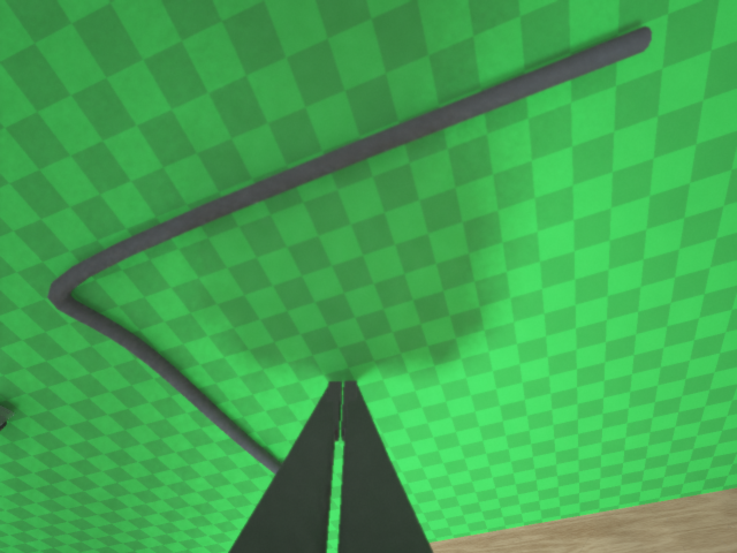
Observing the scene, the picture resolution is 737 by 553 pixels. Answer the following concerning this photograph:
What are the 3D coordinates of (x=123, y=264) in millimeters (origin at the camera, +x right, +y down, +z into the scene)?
(-96, -5, 108)

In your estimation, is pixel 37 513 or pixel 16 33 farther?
pixel 37 513

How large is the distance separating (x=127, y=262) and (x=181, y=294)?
0.022m

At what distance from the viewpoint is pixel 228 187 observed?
96 millimetres

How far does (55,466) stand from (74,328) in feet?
0.379

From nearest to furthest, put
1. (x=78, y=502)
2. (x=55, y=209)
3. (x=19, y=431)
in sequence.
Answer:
(x=55, y=209) < (x=19, y=431) < (x=78, y=502)

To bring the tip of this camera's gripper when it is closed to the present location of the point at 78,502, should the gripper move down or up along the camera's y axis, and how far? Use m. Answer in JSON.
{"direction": "down", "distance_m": 0.097}

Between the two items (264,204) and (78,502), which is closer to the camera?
(264,204)

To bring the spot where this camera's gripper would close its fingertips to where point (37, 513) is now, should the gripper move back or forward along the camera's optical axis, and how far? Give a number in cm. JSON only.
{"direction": "forward", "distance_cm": 5.4}

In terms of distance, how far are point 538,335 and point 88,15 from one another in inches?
7.53

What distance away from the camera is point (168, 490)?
177mm

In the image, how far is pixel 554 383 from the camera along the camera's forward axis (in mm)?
139

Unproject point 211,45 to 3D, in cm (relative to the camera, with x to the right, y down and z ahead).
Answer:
(-4.5, -6.6, 7.9)

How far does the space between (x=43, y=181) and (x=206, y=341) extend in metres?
0.079

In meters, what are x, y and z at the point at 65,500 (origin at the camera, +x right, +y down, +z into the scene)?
(-0.200, 0.148, 0.181)

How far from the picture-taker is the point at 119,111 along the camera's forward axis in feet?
0.280

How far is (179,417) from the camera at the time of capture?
0.147m

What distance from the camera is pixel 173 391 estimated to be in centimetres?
13.8

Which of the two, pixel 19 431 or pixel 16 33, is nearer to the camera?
pixel 16 33

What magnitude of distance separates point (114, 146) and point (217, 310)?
0.066 metres

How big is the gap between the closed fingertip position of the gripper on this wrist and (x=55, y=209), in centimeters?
13.1

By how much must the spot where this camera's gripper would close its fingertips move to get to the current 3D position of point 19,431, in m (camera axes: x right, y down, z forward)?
(-0.179, 0.032, 0.018)

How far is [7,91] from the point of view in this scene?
3.26 inches

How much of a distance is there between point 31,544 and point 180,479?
15.7 centimetres

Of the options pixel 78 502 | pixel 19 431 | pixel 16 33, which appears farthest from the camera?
pixel 78 502

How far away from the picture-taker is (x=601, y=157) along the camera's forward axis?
93mm

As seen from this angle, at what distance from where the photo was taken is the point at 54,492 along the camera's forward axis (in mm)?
176
